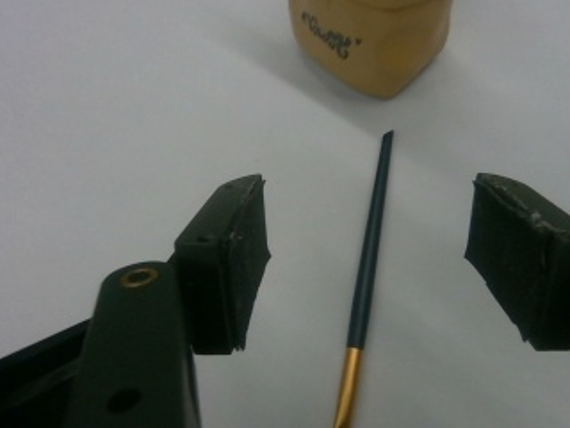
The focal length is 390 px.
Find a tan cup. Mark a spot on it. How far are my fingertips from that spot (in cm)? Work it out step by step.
Where the fingertips would meet: at (372, 236), depth ≈ 11.2 cm
Tan cup: at (374, 40), depth ≈ 17.4 cm
Forward = object depth - fingertip depth = 17.4 - 11.2 = 6.2 cm
Right of the fingertips ≈ 0.6 cm
Down from the fingertips ≈ -8.5 cm
Distance = sqrt(forward^2 + right^2 + down^2) = sqrt(6.2^2 + 0.6^2 + (-8.5)^2) = 10.5 cm
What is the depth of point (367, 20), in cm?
16.5
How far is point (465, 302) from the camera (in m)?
0.169
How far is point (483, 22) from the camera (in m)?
0.232
